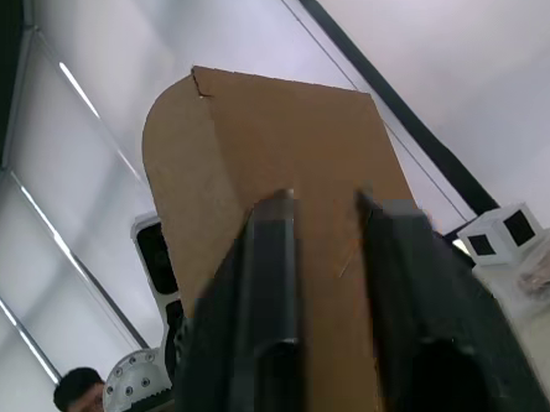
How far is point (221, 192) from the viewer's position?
0.357ft

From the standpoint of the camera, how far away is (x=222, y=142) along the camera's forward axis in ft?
0.369

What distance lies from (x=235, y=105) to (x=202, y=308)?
0.064m

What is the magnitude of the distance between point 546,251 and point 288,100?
555 mm

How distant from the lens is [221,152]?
4.36 inches

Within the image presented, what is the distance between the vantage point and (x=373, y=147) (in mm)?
152

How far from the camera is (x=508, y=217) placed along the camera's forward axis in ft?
2.300

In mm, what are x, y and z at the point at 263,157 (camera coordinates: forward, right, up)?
(116, -3, 12)

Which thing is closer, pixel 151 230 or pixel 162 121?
pixel 162 121

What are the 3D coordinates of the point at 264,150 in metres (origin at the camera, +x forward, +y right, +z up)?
(0.118, -0.003, 0.014)

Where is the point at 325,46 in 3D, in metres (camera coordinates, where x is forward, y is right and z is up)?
(1.173, 0.123, 0.394)

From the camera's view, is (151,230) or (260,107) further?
(151,230)

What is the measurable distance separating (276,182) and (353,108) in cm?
5.9

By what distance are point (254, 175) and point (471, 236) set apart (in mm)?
739

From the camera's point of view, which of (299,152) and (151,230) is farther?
(151,230)

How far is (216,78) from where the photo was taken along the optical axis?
12.3 cm

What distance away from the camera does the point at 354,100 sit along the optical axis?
0.164m

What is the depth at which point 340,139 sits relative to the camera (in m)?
0.139

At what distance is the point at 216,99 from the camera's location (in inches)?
4.71

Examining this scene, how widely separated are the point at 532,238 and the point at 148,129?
70.0 cm

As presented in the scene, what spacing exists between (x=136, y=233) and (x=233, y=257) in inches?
9.02
